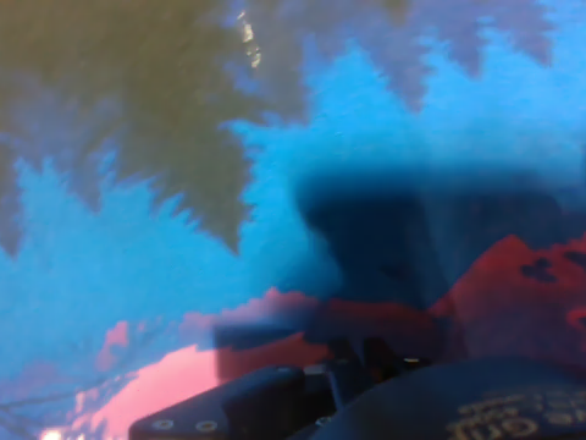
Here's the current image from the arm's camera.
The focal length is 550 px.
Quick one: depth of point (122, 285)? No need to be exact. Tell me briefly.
224 mm.
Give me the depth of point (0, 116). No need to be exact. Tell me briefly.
210 mm from the camera.
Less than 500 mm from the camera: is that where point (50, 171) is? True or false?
True
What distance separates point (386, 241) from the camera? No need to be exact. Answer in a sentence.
Point (386, 241) sits about 219 mm away.
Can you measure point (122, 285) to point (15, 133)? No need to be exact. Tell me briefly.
Straight line: 73 mm.
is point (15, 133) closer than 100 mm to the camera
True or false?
False
